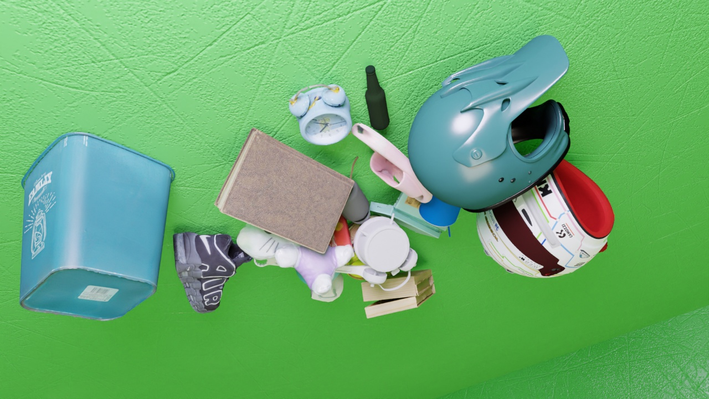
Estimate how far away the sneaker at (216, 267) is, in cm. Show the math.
Edge pixels: (208, 234), (208, 312)
Actual size across the line of sight ≈ 16.8 cm
Size in the image = 312 - 234 = 78 px
Focal length ≈ 510 px
Depth = focal length * actual size / size in the image = 510 * 16.8 / 78 = 109.8 cm
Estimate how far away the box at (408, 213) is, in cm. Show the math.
Edge pixels: (370, 202), (440, 235)
Actual size across the line of sight ≈ 16.7 cm
Size in the image = sqrt((440 - 370)^2 + (235 - 202)^2) = 77 px
Depth = focal length * actual size / size in the image = 510 * 16.7 / 77 = 110.6 cm
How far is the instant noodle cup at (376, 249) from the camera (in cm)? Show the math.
Edge pixels: (379, 216), (379, 274)
Actual size across the line of sight ≈ 12.9 cm
Size in the image = 274 - 216 = 58 px
Depth = focal length * actual size / size in the image = 510 * 12.9 / 58 = 113.4 cm
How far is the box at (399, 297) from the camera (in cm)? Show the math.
Edge pixels: (363, 300), (434, 285)
Actual size across the line of sight ≈ 17.8 cm
Size in the image = sqrt((434 - 363)^2 + (300 - 285)^2) = 73 px
Depth = focal length * actual size / size in the image = 510 * 17.8 / 73 = 124.4 cm
